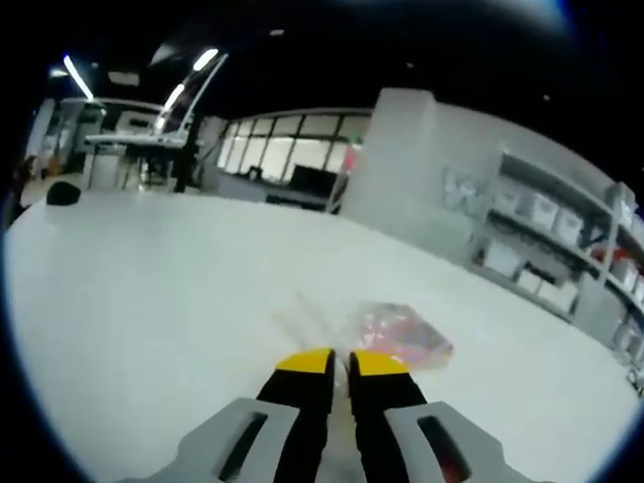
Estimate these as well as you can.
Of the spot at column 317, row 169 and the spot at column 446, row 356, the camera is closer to the spot at column 446, row 356.
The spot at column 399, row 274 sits 38.9 centimeters from the camera.
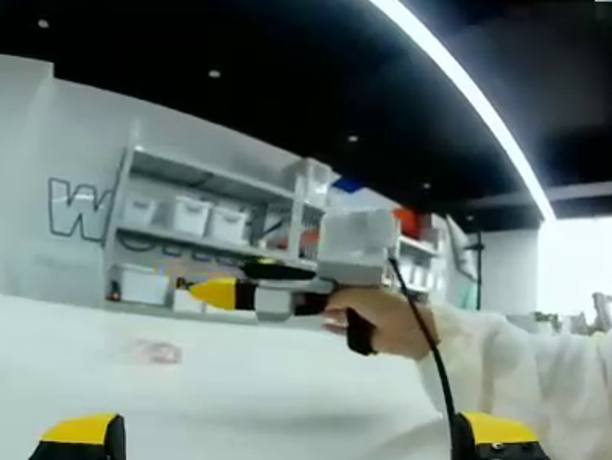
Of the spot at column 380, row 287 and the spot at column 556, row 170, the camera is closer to the spot at column 380, row 287.
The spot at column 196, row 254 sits 298.8 centimeters from the camera.
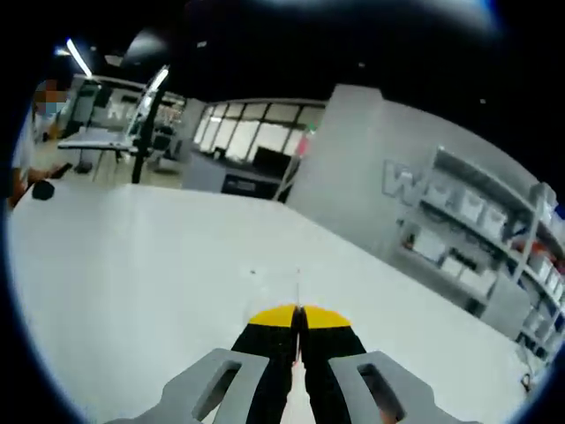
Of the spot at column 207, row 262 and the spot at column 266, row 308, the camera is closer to the spot at column 266, row 308.
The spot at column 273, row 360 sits 5.6 centimeters from the camera.
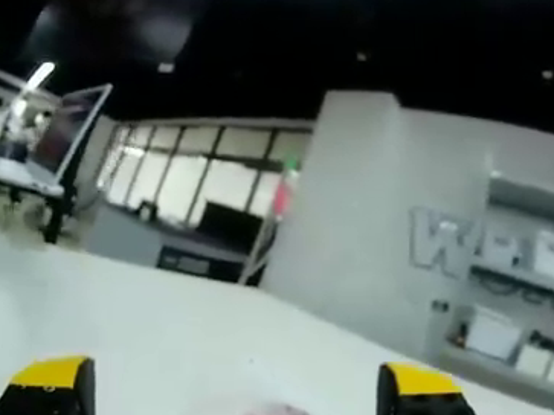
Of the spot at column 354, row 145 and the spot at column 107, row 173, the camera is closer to the spot at column 354, row 145.
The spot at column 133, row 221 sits 232.9 centimeters from the camera.
